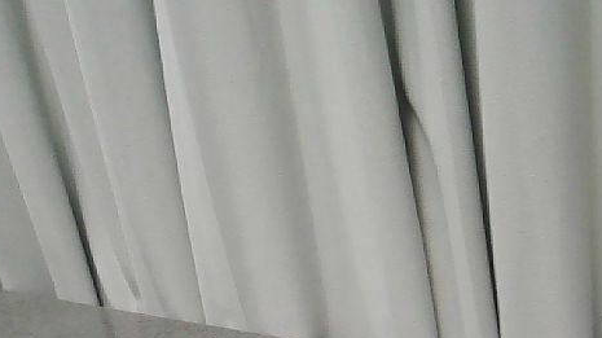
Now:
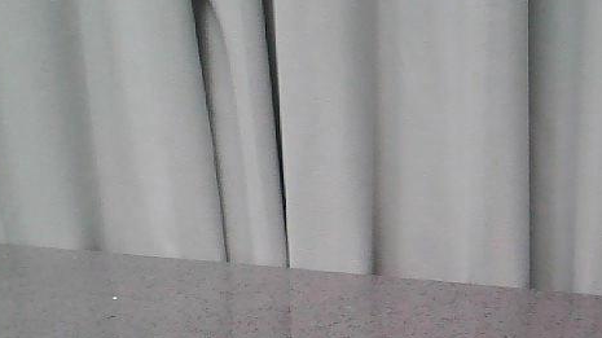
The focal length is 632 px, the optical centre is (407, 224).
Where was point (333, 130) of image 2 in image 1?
[548, 242]
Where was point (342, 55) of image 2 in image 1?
[557, 166]
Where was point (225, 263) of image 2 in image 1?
out of view
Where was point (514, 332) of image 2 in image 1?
out of view
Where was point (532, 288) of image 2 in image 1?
out of view
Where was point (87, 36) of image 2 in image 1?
[306, 149]
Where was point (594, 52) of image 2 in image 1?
out of view
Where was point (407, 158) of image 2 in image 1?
out of view
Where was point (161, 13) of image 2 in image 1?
[372, 133]
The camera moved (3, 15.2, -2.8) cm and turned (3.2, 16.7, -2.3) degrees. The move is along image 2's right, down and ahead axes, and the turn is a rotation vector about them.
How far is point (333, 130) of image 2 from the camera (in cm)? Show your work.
Same point in image 1: (548, 242)
Lens distortion: small
With the camera's turn undone = (548, 242) rotated by (-3.2, -16.7, 2.3) degrees = (360, 279)
Shift in y = 279 - 130 = 149 px
Pixels from centre = 279 - 224 = 55 px
Depth = (focal length · move down - pixels from centre · move ahead) / shift = (632 · 15.2 - 55 · (-2.8)) / 149 = (9606.4 - (-154)) / 149 = 9760.4 / 149 = 65.5 cm
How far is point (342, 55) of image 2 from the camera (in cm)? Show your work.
Same point in image 1: (557, 166)
Lens distortion: small
With the camera's turn undone = (557, 166) rotated by (-3.2, -16.7, 2.3) degrees = (371, 205)
Shift in y = 205 - 55 = 150 px
Pixels from centre = 205 - 224 = -19 px
Depth = (focal length · move down - pixels from centre · move ahead) / shift = (632 · 15.2 - (-19) · (-2.8)) / 150 = (9606.4 - 53.2) / 150 = 9553.2 / 150 = 63.7 cm
